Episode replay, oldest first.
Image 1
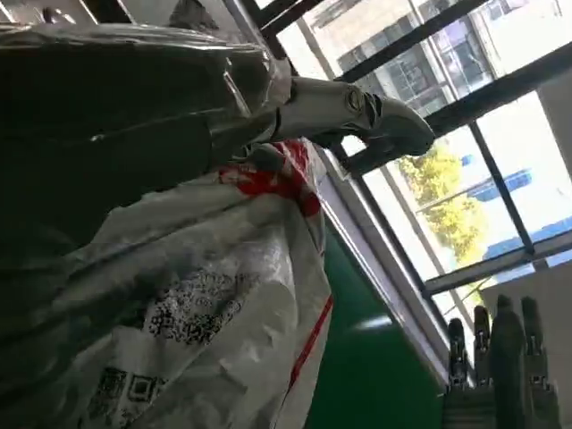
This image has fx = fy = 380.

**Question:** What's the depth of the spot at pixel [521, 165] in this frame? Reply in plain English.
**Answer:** Roughly 2.01 metres from the viewpoint.

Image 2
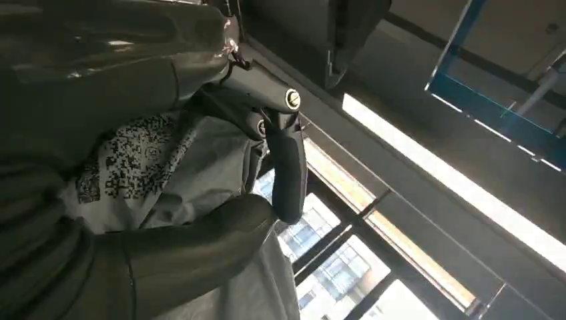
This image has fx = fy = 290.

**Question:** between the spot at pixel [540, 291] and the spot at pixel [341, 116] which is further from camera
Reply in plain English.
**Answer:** the spot at pixel [341, 116]

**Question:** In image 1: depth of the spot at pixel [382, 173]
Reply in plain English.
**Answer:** Looks like 2.32 metres.

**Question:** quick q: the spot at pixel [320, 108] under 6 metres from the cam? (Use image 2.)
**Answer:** yes

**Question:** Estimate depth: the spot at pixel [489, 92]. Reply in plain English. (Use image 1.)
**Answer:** I'd say 1.85 metres.

